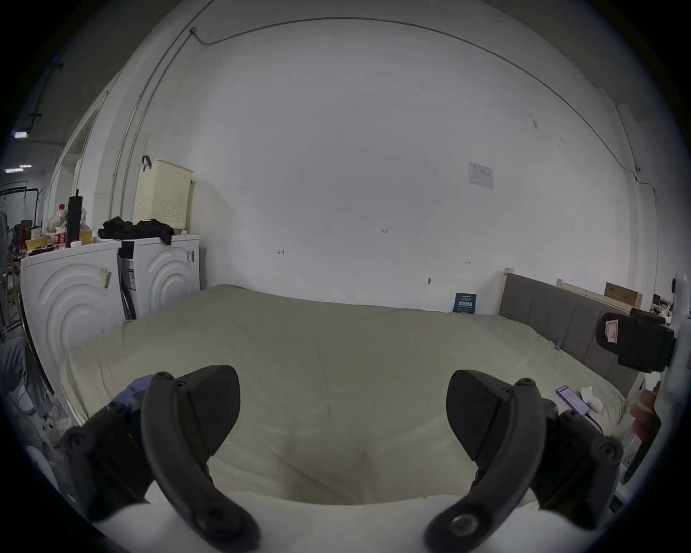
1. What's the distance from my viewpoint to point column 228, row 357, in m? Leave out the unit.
0.528
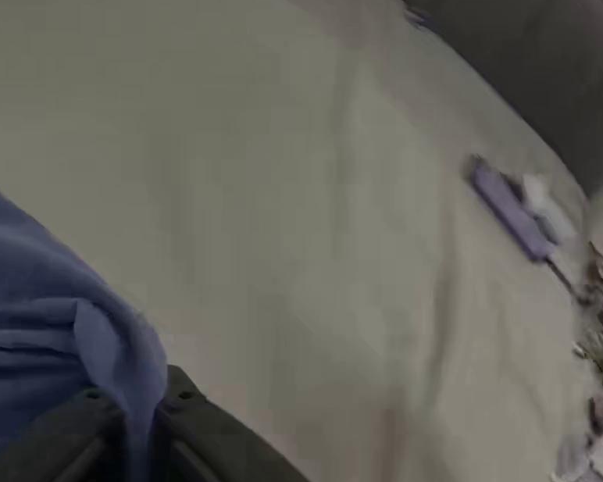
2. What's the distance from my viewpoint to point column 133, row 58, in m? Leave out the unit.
0.344
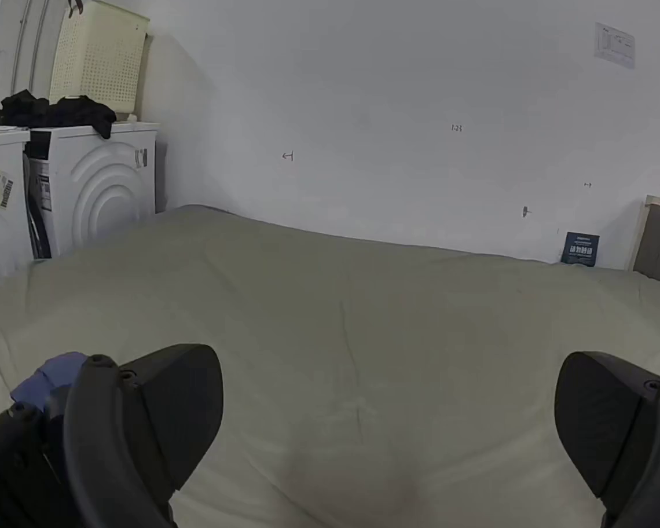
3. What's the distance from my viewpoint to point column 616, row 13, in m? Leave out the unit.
0.706
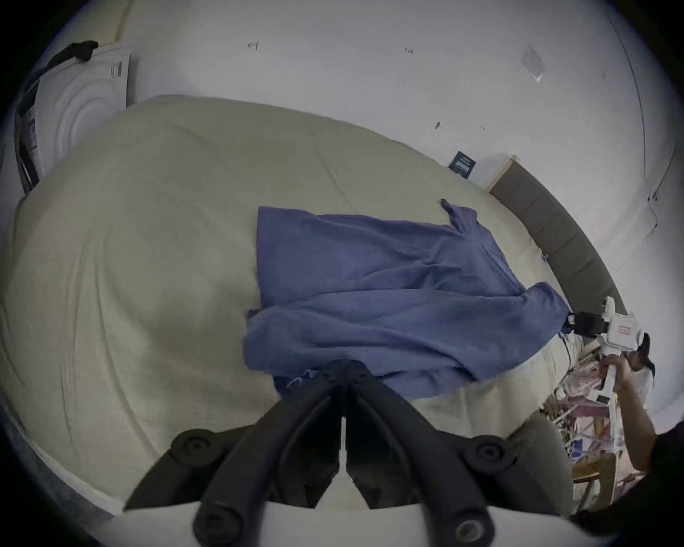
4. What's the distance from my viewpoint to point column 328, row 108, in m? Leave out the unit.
0.776
